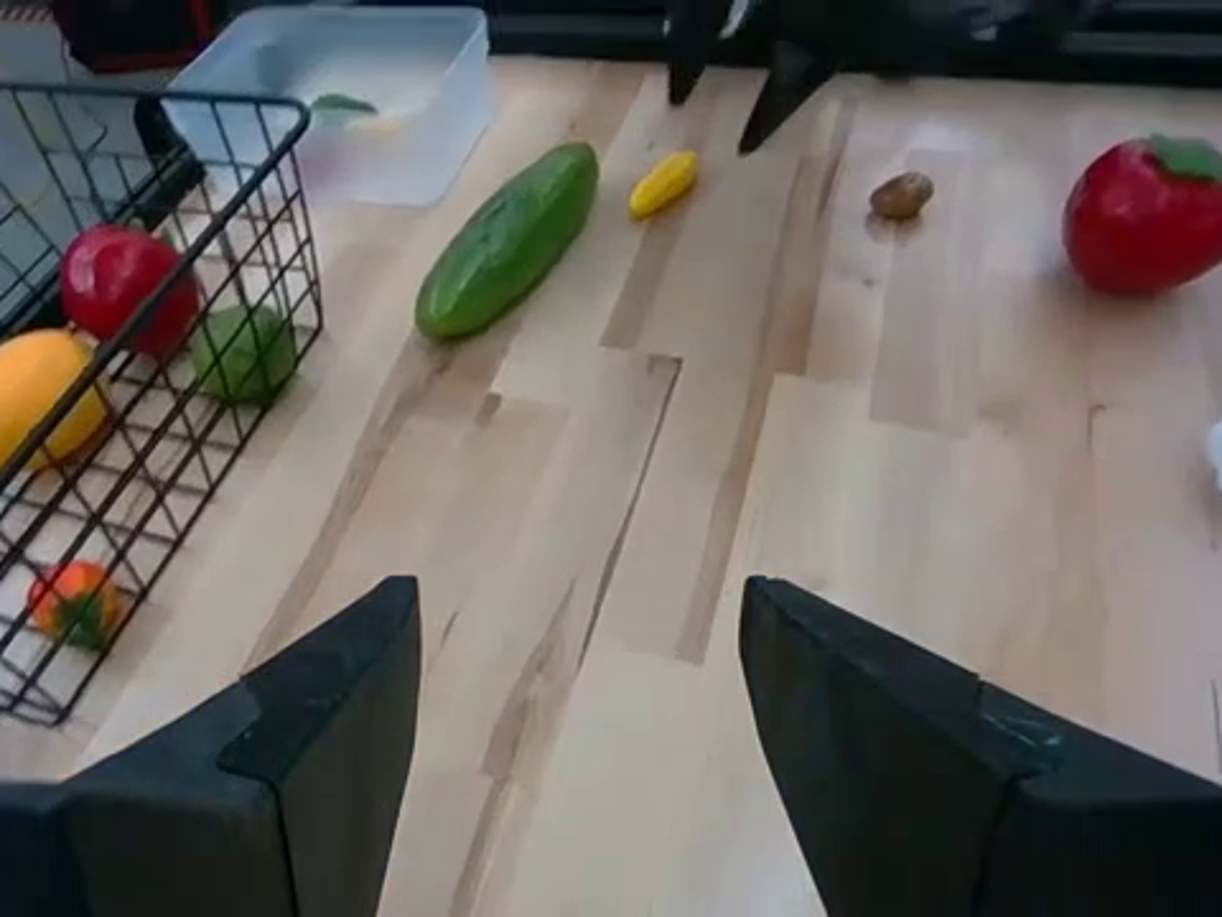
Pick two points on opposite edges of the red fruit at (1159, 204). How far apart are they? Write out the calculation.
True span ≈ 6.9 cm
Opposite edges: (1159, 136), (1159, 291)
Span in the image = 291 − 136 = 155 px
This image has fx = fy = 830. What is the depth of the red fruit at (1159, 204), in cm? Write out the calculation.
Distance = focal length × true span ÷ span in the image = 830 × 6.9 ÷ 155 = 36.9 cm
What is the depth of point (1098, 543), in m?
0.32
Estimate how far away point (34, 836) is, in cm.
3.5
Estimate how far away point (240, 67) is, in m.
0.58
